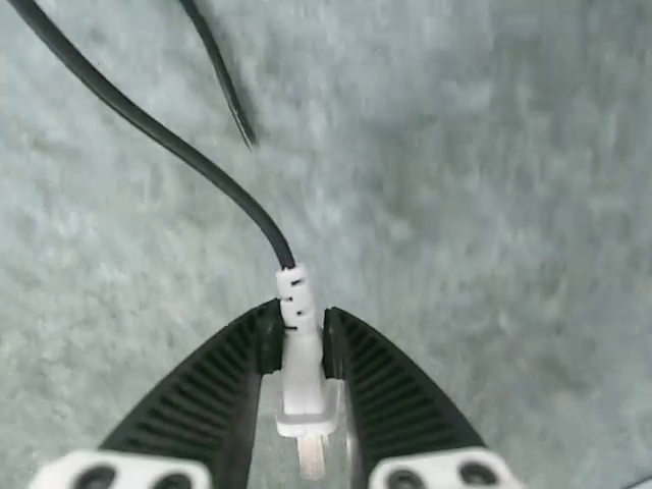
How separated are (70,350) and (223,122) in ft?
0.36

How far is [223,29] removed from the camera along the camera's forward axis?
14.2cm

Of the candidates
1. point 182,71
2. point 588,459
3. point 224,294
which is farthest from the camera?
point 588,459

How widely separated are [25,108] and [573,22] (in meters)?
0.18

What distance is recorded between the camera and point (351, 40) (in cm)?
14.4

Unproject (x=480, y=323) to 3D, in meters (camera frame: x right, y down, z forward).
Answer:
(0.056, 0.031, 0.179)

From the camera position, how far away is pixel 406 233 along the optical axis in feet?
0.54

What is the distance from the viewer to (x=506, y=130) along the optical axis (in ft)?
0.50

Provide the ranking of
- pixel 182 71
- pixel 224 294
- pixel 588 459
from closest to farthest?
pixel 182 71
pixel 224 294
pixel 588 459

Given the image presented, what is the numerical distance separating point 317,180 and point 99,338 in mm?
106

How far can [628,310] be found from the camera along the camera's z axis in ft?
0.58

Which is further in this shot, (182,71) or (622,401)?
(622,401)

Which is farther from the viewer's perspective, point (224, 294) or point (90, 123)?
point (224, 294)

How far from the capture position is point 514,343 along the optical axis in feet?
0.60

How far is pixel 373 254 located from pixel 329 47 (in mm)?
71

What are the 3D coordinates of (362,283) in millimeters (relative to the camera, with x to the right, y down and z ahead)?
(10, 15, 173)

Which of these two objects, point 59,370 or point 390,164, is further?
point 59,370

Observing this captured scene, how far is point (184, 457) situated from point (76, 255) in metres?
0.12

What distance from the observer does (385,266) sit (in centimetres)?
17.0

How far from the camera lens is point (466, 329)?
18.0cm

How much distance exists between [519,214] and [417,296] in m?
0.05

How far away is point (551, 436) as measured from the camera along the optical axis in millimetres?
199

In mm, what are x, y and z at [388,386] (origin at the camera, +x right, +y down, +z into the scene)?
(11, 30, 98)
